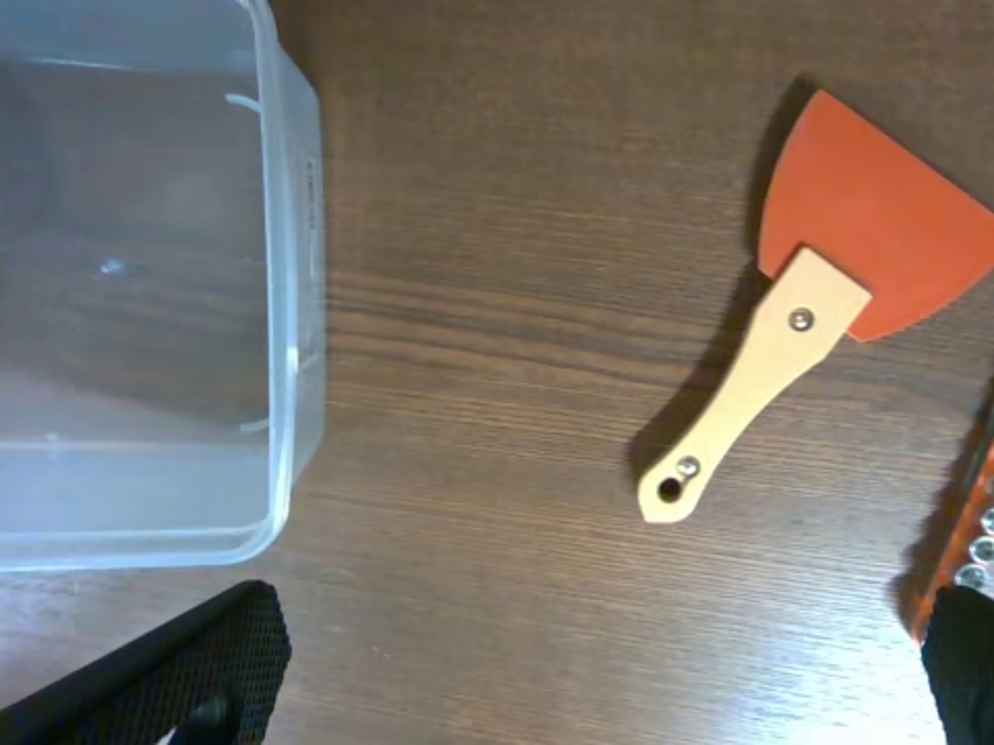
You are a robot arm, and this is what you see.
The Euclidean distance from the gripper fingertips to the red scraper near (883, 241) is 22.6 cm.
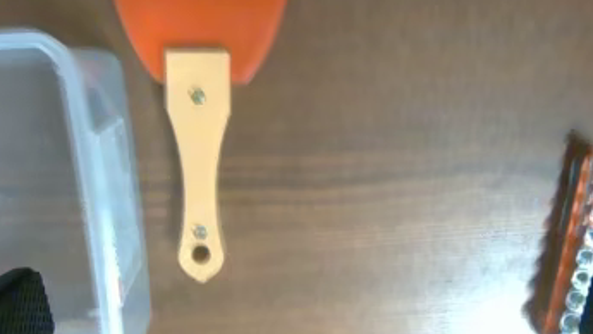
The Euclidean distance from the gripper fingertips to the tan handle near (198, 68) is 23.2 cm.
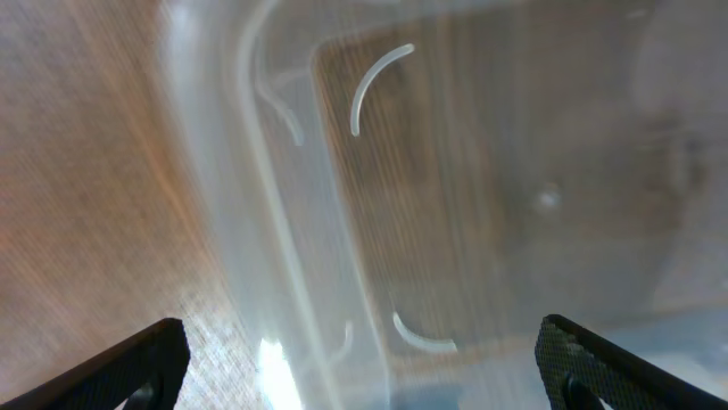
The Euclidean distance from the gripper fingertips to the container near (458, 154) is 9.1 cm.
